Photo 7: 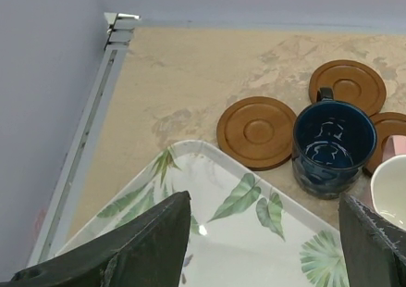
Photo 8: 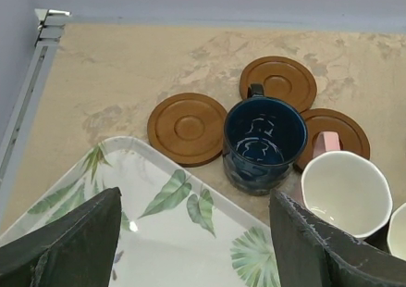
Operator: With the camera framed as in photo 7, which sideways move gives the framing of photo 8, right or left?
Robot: right
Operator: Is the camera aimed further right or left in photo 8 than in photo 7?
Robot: right
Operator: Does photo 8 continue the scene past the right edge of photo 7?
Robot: yes
